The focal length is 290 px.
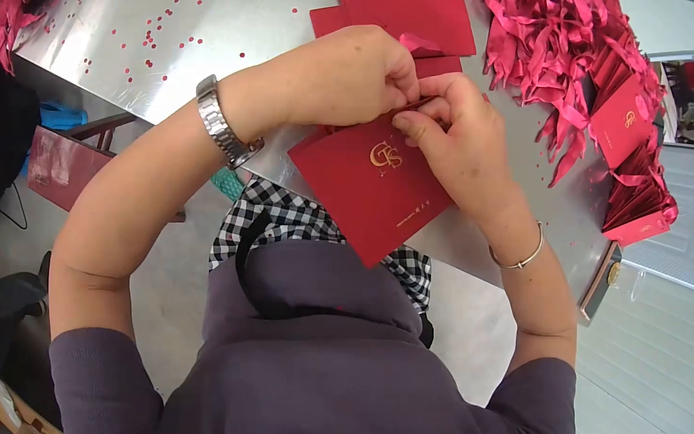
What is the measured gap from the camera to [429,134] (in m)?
0.207

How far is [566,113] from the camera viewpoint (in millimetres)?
300

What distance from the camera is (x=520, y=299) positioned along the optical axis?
25.6cm

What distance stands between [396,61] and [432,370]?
0.234 m

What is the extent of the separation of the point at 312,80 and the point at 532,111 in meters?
0.313

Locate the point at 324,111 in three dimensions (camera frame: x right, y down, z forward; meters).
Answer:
(-0.013, -0.059, 0.156)

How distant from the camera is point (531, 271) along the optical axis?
0.223 metres

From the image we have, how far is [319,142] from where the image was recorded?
22.7 centimetres

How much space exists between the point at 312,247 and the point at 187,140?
248 mm

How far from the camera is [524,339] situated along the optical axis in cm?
26.6

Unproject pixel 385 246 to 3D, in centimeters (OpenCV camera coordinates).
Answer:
(3.8, 2.9, 28.4)

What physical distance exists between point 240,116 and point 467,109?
0.479ft

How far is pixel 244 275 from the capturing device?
327 mm

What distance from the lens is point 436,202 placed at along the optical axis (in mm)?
289

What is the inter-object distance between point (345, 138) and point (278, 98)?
98 millimetres

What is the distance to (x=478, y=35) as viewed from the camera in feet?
0.897

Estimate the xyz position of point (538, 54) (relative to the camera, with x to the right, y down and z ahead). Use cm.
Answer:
(22.4, -18.9, 24.5)
